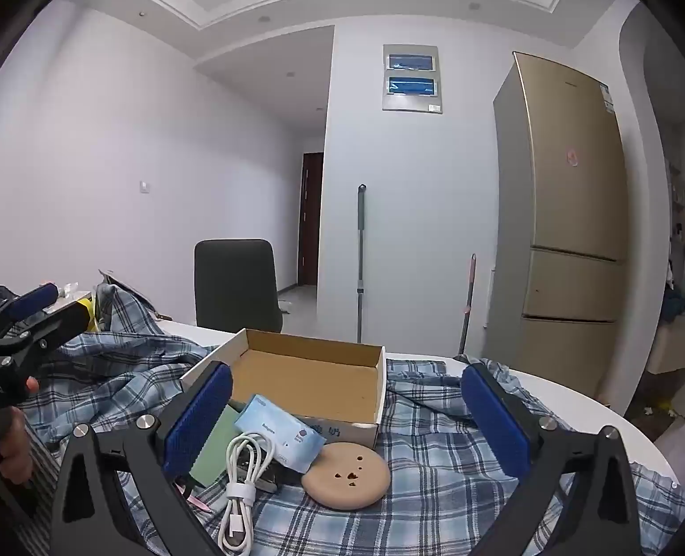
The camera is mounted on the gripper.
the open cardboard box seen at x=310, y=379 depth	38.1 cm
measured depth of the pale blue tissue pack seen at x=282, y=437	20.5 cm
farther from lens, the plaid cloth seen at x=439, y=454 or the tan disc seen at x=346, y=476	the plaid cloth
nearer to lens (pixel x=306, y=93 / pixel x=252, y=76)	pixel x=252, y=76
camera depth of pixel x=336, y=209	145.0 cm
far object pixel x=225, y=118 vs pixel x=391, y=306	pixel x=225, y=118
